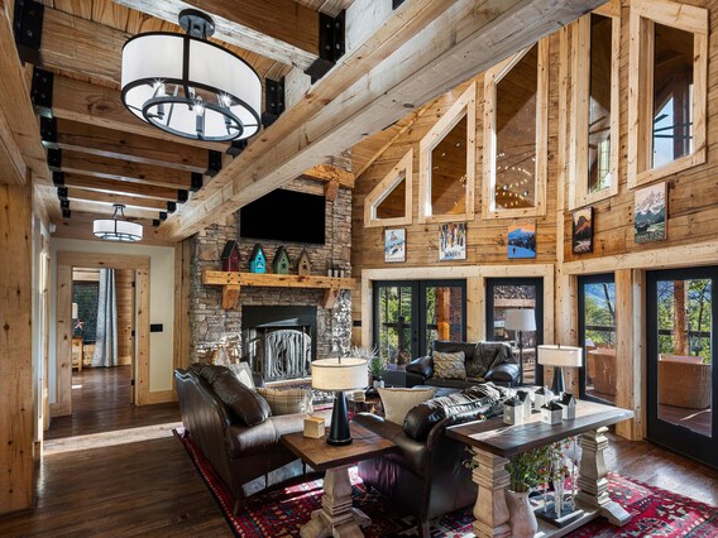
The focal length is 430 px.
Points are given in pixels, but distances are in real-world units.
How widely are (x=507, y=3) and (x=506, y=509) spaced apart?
2.79 metres

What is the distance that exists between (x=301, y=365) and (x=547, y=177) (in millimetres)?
5109

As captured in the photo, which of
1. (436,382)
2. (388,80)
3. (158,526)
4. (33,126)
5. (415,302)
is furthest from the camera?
(415,302)

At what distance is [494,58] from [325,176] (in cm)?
635

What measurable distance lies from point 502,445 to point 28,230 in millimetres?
4027

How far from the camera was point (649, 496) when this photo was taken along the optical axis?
350 centimetres

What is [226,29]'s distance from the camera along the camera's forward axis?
5.74 feet

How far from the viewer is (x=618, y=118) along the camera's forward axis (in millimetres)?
5229

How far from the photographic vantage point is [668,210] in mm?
4461

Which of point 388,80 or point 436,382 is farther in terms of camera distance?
point 436,382

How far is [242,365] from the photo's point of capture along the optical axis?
5.07m

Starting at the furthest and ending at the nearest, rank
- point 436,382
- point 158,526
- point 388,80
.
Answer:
point 436,382 → point 158,526 → point 388,80

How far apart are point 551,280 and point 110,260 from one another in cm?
654

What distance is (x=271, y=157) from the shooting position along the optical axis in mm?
3028

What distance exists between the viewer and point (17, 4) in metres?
1.81

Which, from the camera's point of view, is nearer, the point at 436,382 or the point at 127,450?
the point at 127,450

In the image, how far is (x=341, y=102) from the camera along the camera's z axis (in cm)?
222

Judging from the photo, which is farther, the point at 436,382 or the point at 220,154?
the point at 436,382

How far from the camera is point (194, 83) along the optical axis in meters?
1.58

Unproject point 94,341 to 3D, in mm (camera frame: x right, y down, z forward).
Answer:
(-6144, 1688, 10096)

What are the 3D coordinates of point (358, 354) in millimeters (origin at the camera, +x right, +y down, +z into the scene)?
(-8, 1555, 7777)

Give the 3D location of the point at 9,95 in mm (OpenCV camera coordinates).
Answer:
(-1775, -884, 2222)

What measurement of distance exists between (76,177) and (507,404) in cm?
447
